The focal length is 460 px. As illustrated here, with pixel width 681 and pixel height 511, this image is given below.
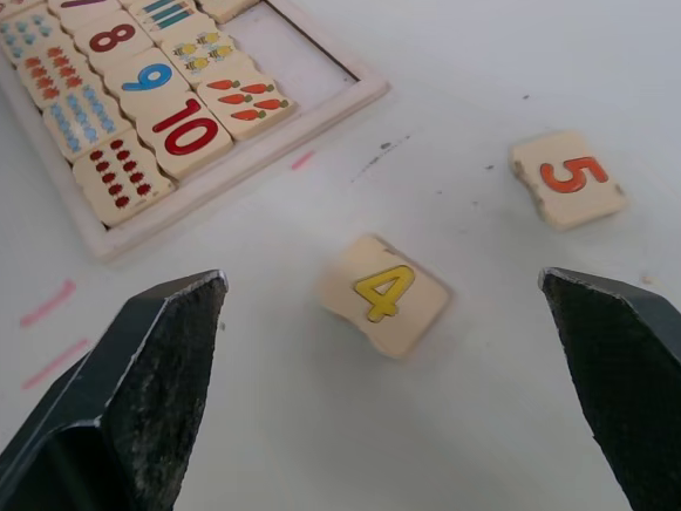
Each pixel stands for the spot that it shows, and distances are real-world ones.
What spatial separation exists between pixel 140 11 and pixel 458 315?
20.2 cm

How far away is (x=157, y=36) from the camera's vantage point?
0.204 metres

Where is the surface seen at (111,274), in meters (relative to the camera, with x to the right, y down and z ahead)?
(-0.078, 0.007, 0.156)

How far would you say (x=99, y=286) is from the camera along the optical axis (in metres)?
0.154

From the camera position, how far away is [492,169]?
165mm

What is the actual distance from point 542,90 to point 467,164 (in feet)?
0.157

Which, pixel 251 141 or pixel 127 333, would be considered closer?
pixel 127 333

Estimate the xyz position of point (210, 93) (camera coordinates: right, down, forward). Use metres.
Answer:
(-0.053, -0.066, 0.185)

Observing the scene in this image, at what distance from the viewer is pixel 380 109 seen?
182mm

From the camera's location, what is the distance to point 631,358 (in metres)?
0.071

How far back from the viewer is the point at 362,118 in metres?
0.181

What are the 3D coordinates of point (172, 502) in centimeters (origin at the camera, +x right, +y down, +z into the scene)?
(-2.7, 3.9, 7.2)

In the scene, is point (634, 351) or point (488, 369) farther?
point (488, 369)

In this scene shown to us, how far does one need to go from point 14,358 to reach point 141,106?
105mm

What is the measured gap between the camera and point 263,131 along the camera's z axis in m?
0.179

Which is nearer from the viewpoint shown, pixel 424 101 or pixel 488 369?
pixel 488 369

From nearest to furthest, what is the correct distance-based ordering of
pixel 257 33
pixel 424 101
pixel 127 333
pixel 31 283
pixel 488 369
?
pixel 127 333 → pixel 488 369 → pixel 31 283 → pixel 424 101 → pixel 257 33

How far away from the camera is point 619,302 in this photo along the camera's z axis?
7.4 centimetres

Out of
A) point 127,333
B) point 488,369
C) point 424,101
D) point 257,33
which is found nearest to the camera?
point 127,333

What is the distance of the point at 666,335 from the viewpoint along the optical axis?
2.60 inches

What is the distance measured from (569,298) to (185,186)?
0.132 metres

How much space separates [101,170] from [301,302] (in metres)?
0.094

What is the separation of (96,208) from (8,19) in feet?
0.442
